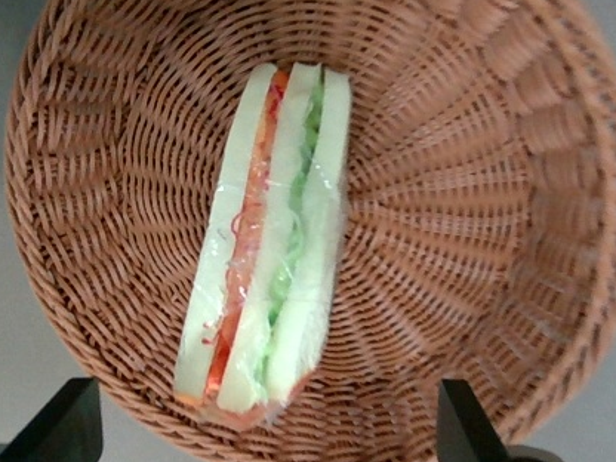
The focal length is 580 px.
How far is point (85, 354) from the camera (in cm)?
30.3
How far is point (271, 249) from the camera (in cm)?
22.8
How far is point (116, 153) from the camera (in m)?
0.313
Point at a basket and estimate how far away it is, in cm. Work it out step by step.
Position in the image: (513, 77)
Endpoints: (42, 304), (605, 46)
Apparent size = √((605 - 42)² + (304 - 46)²) = 619 px
Real size ≈ 29.1 cm
Distance = focal length · real size / apparent size = 580 · 29.1 / 619 = 27.3 cm
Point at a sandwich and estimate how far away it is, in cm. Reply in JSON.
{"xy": [270, 240], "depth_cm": 23.0}
